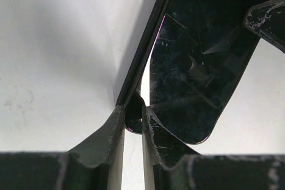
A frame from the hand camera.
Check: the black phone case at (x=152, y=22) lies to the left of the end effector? no
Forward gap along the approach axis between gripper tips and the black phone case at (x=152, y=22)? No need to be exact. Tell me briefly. Around 5 centimetres forward.
